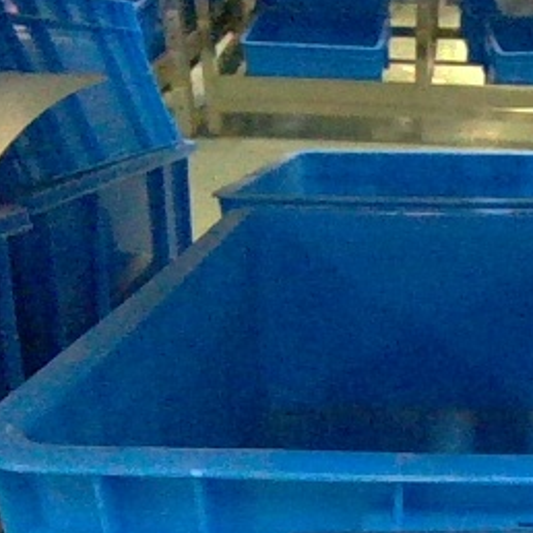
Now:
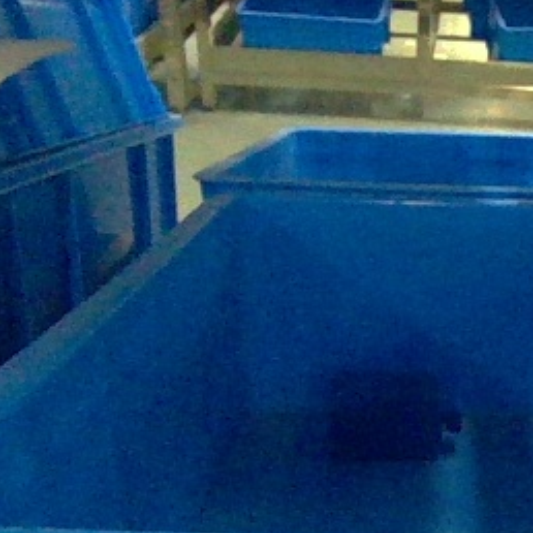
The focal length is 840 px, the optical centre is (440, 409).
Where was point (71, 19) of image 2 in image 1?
[96, 53]
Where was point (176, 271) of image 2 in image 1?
[205, 273]
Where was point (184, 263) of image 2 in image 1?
[212, 267]
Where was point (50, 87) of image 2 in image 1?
[80, 116]
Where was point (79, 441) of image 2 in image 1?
[134, 408]
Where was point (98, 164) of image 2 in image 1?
[122, 185]
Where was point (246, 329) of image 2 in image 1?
[263, 331]
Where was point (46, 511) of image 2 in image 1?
hidden
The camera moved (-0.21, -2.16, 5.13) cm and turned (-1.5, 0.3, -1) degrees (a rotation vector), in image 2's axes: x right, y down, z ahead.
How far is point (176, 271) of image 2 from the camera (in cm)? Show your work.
Match in image 1: (205, 273)
Lens distortion: small
With the camera's turn undone = (205, 273) rotated by (1.5, -0.3, 1) degrees = (202, 246)
Parallax in x = 202 − 176 = 26 px
Pixels from centre = 202 − 440 = -238 px
Depth = (focal length × move right − pixels from centre × move ahead) / parallax = (840 × (-0.21) − (-238) × 5.13) / 26 = (-176.4 − (-1220.94)) / 26 = 1044.54 / 26 = 40.2 cm
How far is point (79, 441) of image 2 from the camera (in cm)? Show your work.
Match in image 1: (134, 408)
Lens distortion: small
With the camera's turn undone = (134, 408) rotated by (1.5, -0.3, 1) degrees = (129, 381)
Parallax in y = 381 − 441 = -60 px
Pixels from centre = 381 − 409 = -28 px
Depth = (focal length × move down − pixels from centre × move ahead) / parallax = (840 × (-2.16) − (-28) × 5.13) / (-60) = (-1814.4 − (-143.64)) / (-60) = -1670.76 / (-60) = 27.8 cm
